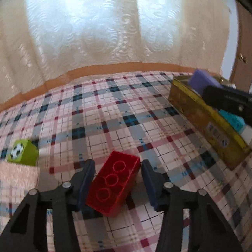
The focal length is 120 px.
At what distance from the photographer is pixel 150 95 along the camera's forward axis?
0.807 feet

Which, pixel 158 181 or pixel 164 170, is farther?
pixel 164 170

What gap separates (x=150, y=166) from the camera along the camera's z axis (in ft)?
0.325

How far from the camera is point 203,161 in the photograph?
13.7 cm

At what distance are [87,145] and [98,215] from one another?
9.2 centimetres

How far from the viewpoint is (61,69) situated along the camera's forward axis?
0.840ft

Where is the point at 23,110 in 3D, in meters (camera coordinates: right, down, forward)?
(-0.261, -0.044, 0.218)

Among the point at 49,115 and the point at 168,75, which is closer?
the point at 49,115

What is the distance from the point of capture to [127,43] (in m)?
0.260

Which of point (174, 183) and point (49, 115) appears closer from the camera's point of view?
point (174, 183)

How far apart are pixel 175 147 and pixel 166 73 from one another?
0.942 feet

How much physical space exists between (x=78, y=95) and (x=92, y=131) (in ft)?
0.396

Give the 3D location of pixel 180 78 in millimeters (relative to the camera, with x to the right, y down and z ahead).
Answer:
(118, -103, 221)

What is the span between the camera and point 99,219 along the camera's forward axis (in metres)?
0.089

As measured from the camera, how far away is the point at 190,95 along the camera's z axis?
172mm

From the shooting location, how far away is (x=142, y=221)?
8.9 cm

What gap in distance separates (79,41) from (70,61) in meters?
0.061
